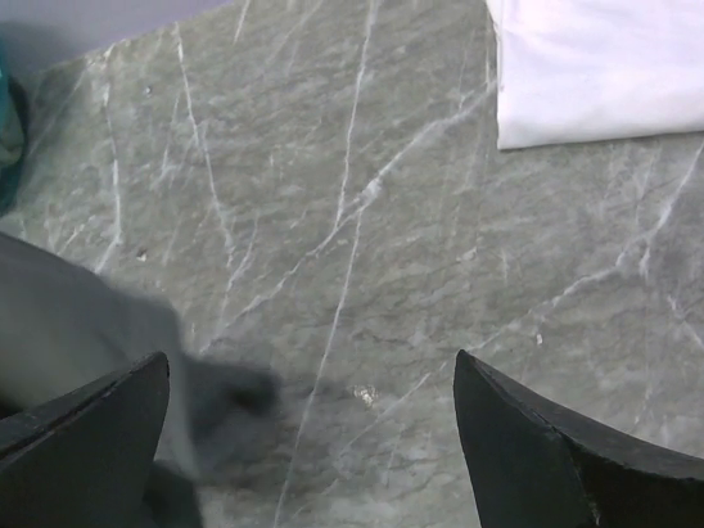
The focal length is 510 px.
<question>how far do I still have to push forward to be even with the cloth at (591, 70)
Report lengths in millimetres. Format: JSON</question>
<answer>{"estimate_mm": 304}</answer>
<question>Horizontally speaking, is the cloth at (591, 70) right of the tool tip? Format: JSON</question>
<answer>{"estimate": true}</answer>
